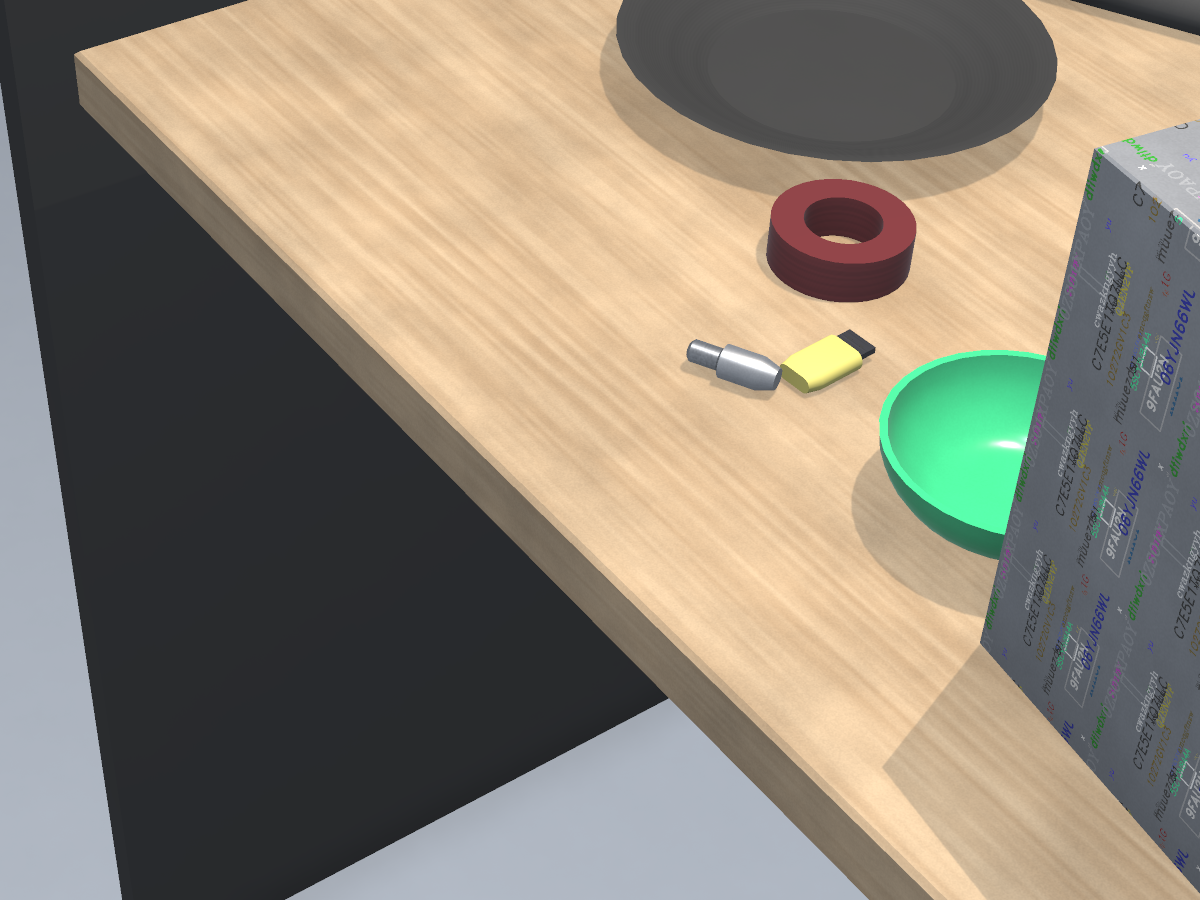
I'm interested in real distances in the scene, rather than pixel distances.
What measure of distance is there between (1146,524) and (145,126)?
498 mm

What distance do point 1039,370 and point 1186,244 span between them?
0.727 feet

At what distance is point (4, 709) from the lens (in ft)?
5.464

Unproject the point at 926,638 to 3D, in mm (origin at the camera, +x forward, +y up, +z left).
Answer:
(739, -63, -109)

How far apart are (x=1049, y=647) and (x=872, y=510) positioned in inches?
4.14

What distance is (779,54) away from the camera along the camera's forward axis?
1008mm

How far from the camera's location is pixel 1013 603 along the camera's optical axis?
712mm

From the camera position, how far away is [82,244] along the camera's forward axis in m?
1.115

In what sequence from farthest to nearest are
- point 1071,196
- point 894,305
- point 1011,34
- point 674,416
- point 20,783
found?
point 20,783, point 1011,34, point 1071,196, point 894,305, point 674,416

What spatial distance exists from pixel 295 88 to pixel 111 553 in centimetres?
37.9

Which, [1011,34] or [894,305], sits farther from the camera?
[1011,34]

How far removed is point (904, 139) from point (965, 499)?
0.743 feet

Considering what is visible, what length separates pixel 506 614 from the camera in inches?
59.65

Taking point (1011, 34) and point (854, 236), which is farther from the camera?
point (1011, 34)

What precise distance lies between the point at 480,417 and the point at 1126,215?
285 mm

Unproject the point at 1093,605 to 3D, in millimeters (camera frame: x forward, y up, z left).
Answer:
(671, -47, -149)

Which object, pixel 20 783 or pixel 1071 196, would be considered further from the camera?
pixel 20 783

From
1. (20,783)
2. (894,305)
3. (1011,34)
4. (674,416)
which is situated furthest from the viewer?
(20,783)

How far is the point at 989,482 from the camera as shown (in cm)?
79.4

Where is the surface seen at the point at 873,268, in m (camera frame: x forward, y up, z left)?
(0.868, 0.071, -0.107)

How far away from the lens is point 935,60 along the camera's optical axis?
1011 mm

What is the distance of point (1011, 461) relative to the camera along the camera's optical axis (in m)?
0.803

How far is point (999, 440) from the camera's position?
0.809m
